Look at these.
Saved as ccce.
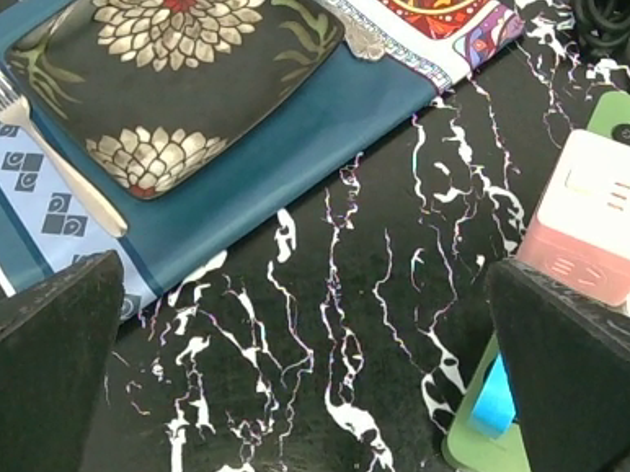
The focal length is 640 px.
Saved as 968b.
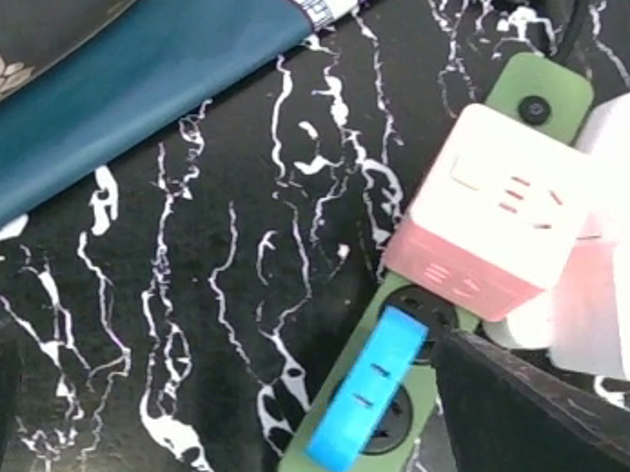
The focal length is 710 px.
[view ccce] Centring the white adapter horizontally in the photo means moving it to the left.
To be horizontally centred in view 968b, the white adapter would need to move left.
